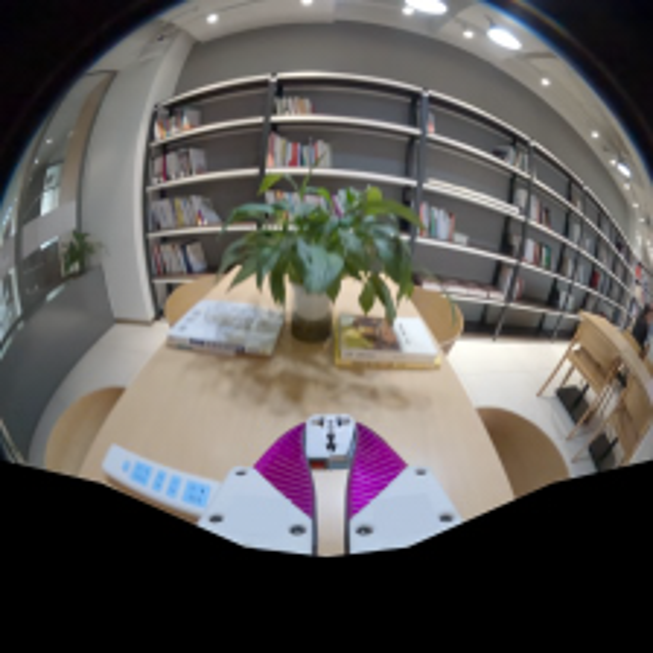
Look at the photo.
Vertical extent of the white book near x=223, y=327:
1.5 inches.
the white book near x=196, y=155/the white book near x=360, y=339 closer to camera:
The white book near x=360, y=339.
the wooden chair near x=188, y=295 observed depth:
33.7 inches.
